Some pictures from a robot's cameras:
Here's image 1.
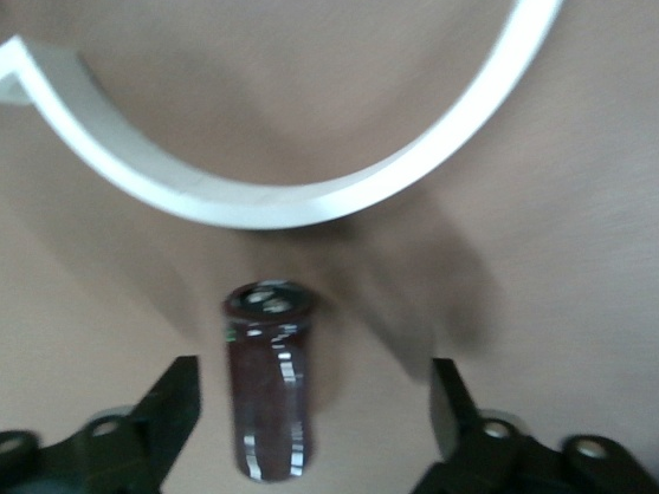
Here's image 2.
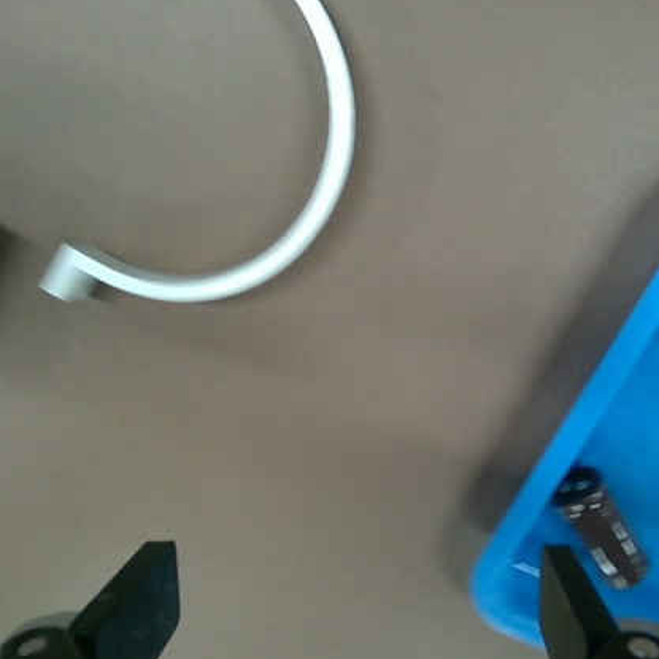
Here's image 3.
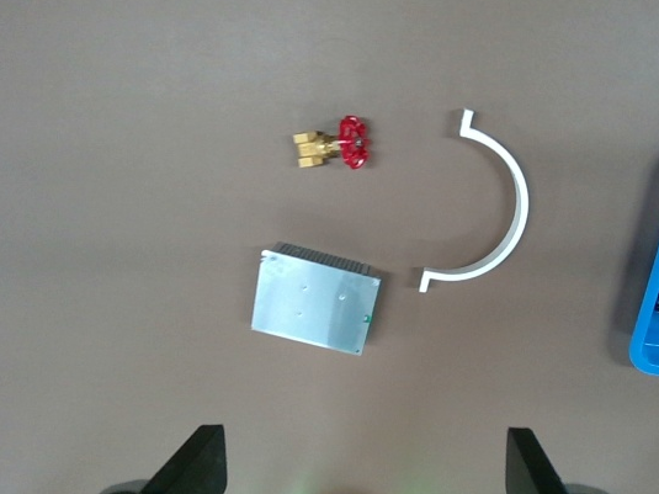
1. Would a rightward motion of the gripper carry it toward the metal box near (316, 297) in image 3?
no
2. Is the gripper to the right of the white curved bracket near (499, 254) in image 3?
no
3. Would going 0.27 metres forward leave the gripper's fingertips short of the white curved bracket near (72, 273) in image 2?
no
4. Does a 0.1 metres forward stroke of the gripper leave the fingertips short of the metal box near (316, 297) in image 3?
yes
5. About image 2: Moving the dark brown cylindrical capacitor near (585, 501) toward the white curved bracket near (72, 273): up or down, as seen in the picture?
up
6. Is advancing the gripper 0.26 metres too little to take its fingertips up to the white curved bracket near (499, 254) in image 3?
yes
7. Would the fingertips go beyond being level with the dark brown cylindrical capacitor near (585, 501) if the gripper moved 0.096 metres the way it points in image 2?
no
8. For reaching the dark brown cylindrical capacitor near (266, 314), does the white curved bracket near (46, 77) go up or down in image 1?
down
